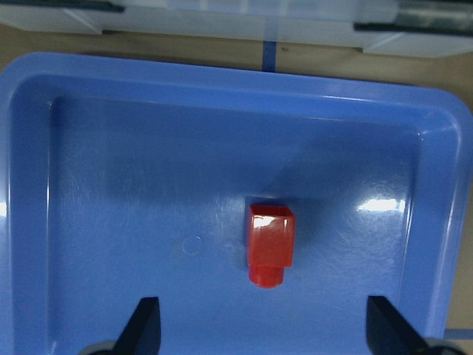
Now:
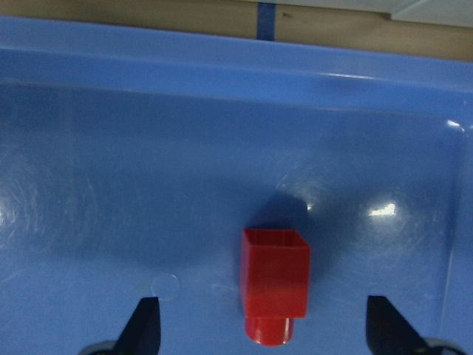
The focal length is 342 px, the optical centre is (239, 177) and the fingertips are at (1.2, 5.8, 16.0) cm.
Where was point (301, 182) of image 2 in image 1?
[293, 171]
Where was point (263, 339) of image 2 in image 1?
[261, 282]
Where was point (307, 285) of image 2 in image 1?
[292, 243]
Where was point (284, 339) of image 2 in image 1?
[277, 282]
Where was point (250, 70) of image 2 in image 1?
[256, 92]
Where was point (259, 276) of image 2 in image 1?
[259, 236]
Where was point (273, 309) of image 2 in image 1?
[268, 260]
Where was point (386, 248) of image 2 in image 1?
[358, 223]
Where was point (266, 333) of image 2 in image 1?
[263, 277]
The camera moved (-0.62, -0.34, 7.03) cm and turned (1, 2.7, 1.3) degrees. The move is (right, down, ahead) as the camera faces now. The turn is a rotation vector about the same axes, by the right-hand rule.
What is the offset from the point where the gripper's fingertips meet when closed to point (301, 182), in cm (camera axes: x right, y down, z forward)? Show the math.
Match in image 1: (293, 171)
Lens distortion: small
Corrected for the turn = (293, 171) rotated by (-1, -2.7, -1.3) degrees = (277, 176)
Parallax in x = 277 - 301 = -24 px
Pixels from centre = 277 - 239 = 38 px
Depth = (focal length × move right - pixels from centre × move ahead) / parallax = (342 × (-0.62) - 38 × 7.03) / (-24) = (-212.04 - 267.14) / (-24) = -479.18 / (-24) = 20.0 cm
Right of the camera = (x - centre x) × depth / focal length = (301 - 239) × 20.0 / 342 = 3.6 cm
Down from the camera = (y - centre y) × depth / focal length = (182 - 177) × 20.0 / 342 = 0.3 cm
Offset = (right, down, depth) - fingertips = (3.6, 0.3, 20.0) - (1.2, 5.8, 16.0) = (2.4, -5.5, 4.0) cm
Is that point where the fingertips would close? no
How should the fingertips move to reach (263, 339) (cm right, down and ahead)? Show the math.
Match in image 1: (261, 282)
Lens distortion: small
Corrected for the turn = (261, 282) rotated by (-1, -2.7, -1.3) degrees = (247, 288)
Parallax in y = 288 - 339 = -51 px
Pixels from centre = 288 - 177 = 111 px
Depth = (focal length × move down - pixels from centre × move ahead) / parallax = (342 × (-0.34) - 111 × 7.03) / (-51) = (-116.28 - 780.33) / (-51) = -896.61 / (-51) = 17.6 cm
Right of the camera = (x - centre x) × depth / focal length = (263 - 239) × 17.6 / 342 = 1.2 cm
Down from the camera = (y - centre y) × depth / focal length = (339 - 177) × 17.6 / 342 = 8.3 cm
Offset = (right, down, depth) - fingertips = (1.2, 8.3, 17.6) - (1.2, 5.8, 16.0) = (0.0, 2.5, 1.6) cm
Is that point where the fingertips would close? no
